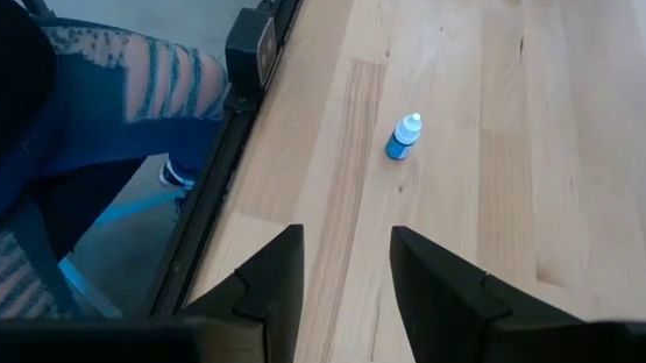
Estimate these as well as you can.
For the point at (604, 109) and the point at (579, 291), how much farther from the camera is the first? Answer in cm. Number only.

8.9

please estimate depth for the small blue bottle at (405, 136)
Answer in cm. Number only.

28.6

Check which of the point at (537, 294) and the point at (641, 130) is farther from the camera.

point at (641, 130)

